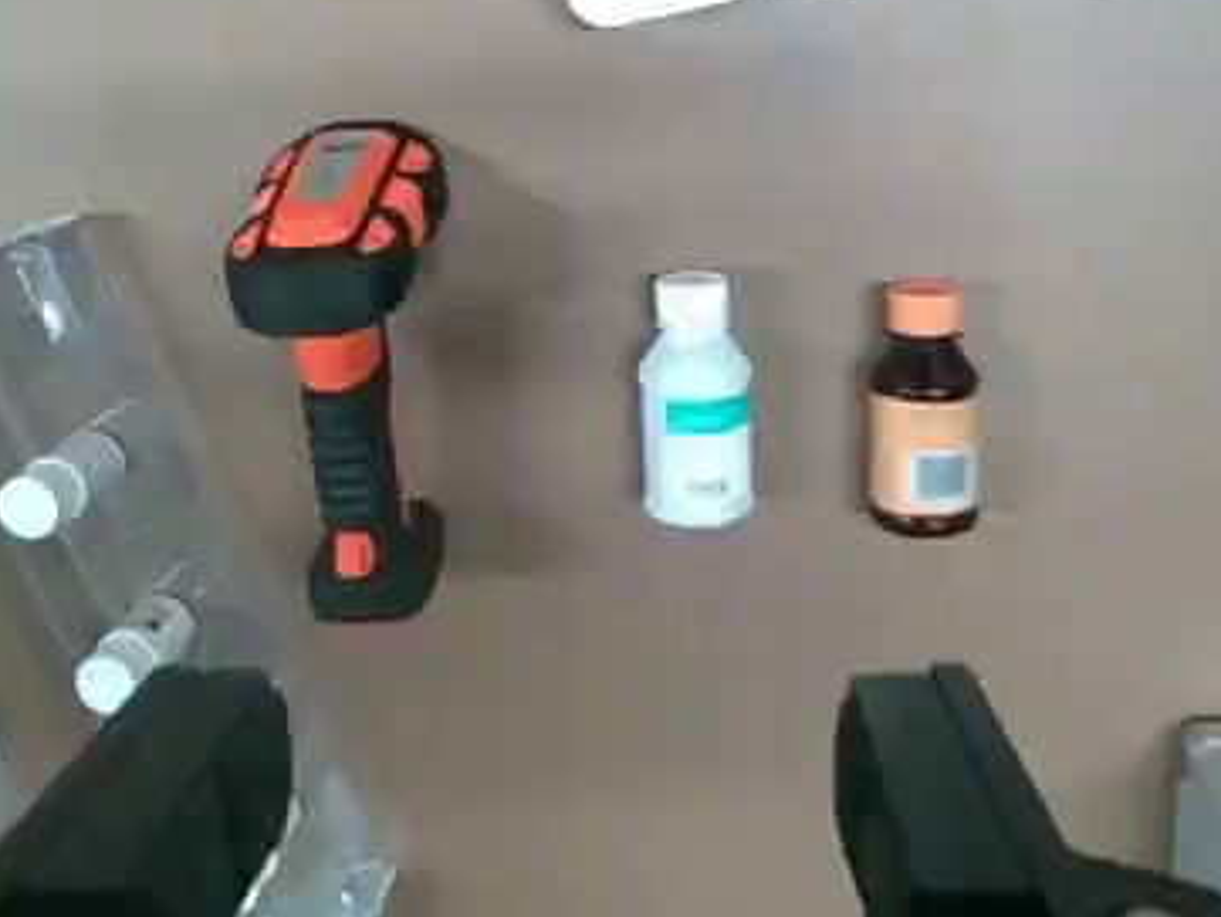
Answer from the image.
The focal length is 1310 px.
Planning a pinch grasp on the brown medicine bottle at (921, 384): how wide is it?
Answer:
4.1 cm.
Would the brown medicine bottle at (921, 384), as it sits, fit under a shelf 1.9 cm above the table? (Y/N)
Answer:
N.
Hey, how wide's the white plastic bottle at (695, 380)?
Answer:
4.4 cm.
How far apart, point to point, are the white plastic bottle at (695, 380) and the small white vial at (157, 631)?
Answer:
27.4 cm.
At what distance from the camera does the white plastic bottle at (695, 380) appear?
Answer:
52.1 cm.
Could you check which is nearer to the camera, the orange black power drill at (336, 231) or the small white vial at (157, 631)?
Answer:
The orange black power drill.
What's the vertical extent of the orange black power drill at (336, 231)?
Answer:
10.6 cm.
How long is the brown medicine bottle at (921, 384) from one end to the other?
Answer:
10.2 cm.
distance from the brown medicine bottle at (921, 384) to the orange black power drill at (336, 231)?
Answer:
23.2 cm.
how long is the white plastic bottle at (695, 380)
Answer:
10.3 cm.
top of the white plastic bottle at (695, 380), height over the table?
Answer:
4.1 cm.
